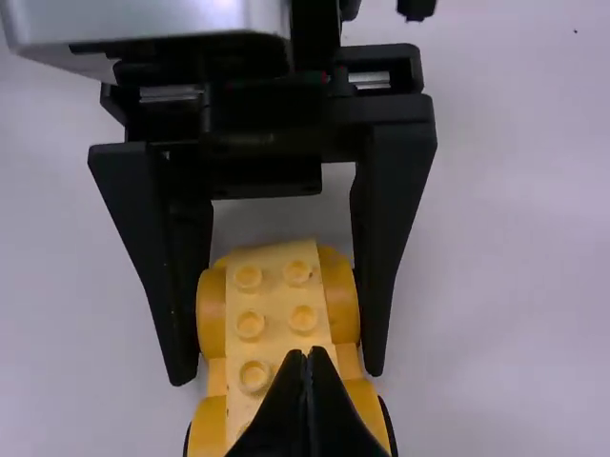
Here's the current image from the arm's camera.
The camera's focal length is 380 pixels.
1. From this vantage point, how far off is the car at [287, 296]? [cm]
11.6
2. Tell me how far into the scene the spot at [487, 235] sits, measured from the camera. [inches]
6.9
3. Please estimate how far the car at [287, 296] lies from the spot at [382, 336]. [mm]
33
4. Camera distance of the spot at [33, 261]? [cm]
17.0
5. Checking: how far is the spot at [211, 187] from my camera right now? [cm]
14.7
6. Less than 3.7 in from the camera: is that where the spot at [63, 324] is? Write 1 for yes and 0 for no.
0
